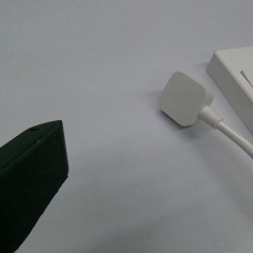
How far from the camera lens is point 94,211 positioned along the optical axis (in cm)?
14.8

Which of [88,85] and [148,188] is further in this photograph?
[88,85]

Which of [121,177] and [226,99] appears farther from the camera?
[226,99]

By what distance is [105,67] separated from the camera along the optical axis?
227 mm

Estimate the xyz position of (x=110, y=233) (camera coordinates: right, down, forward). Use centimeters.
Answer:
(-0.9, 6.5, 14.1)

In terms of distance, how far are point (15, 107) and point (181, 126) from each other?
0.133m

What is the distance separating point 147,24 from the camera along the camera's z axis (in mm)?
276

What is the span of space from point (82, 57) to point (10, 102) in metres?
0.079

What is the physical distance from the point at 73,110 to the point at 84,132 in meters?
0.024

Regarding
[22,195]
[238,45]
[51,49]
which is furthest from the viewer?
[238,45]

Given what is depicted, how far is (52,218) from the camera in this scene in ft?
0.477

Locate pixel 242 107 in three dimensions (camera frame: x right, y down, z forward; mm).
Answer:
(104, -18, 192)

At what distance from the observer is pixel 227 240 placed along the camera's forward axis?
0.138 metres

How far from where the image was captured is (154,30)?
10.66 inches

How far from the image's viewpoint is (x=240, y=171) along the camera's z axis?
0.548ft

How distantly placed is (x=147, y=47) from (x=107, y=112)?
4.01 inches

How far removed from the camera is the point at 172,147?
0.178 metres
